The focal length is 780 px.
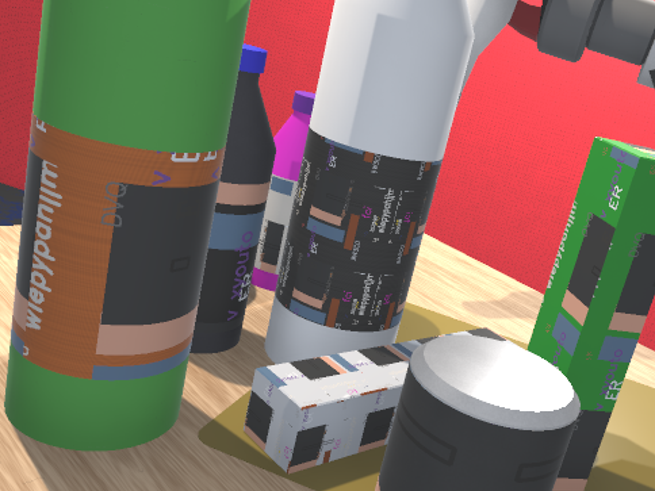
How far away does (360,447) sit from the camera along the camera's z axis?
43.6cm

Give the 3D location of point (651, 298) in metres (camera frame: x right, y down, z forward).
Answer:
(0.174, 0.028, 0.401)

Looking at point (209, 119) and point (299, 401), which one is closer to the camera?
point (209, 119)

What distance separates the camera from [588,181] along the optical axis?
0.414 m

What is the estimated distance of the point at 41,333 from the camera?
0.382 metres

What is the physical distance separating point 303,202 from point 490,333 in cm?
16.4

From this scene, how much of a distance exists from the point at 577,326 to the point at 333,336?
159 millimetres

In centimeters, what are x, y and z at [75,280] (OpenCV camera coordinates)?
(-11.4, 1.6, 36.8)

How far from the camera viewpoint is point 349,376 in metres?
0.435

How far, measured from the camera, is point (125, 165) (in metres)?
0.351

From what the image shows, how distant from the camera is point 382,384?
434 mm

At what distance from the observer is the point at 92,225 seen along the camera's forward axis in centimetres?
35.9

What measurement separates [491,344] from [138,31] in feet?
0.637

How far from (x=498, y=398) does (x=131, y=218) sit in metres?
0.186

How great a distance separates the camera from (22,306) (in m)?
0.388

